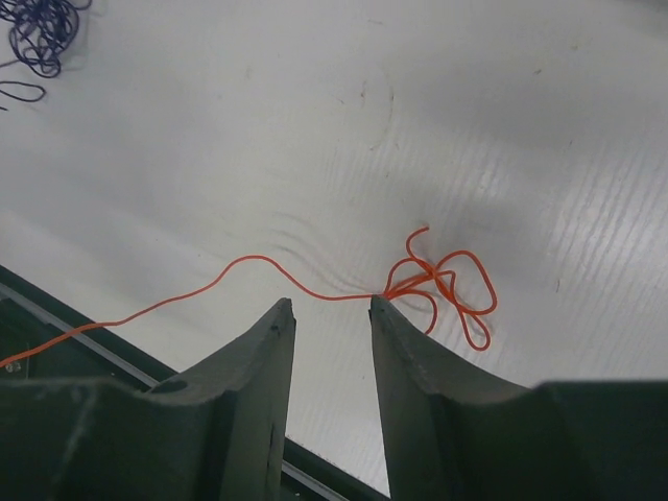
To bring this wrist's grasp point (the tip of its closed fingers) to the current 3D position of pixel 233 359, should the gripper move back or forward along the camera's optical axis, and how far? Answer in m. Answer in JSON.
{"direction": "back", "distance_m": 0.060}

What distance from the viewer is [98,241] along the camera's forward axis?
33.4cm

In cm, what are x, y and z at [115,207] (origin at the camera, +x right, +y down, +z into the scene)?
(-17.4, -3.9, 31.9)

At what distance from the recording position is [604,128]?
0.594 feet

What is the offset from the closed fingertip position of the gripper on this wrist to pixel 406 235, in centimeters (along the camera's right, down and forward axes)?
(4.1, -2.9, 7.8)

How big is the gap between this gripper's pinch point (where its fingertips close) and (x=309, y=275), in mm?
109

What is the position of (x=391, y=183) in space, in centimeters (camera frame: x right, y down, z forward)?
(3.1, -4.0, 22.5)

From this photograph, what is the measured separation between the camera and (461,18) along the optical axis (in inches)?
7.76

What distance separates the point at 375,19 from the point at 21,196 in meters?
0.351

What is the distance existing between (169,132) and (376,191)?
0.157 meters

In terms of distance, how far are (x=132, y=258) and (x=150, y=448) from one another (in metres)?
0.312

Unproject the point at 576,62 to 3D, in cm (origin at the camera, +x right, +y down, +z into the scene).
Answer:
(10.8, -8.7, 18.1)

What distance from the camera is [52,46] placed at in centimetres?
30.3

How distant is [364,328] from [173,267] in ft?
0.506

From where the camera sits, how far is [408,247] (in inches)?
8.94

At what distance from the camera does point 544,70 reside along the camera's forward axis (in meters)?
0.187

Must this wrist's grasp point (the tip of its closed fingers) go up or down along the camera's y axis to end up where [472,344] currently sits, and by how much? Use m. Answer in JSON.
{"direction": "down", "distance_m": 0.031}

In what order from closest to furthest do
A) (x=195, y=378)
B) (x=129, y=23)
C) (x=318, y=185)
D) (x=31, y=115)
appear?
(x=195, y=378) < (x=318, y=185) < (x=129, y=23) < (x=31, y=115)

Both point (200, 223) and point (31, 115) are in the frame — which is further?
point (31, 115)

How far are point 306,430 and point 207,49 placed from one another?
0.261 metres

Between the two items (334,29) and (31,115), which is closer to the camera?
(334,29)

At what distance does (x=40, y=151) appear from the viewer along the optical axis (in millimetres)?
345

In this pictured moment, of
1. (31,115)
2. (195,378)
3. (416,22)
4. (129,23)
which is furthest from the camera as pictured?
(31,115)

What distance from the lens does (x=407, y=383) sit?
79 mm

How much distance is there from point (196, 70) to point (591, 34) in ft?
0.732

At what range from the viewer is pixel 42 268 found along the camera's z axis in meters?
0.374

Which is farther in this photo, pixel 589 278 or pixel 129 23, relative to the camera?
pixel 129 23
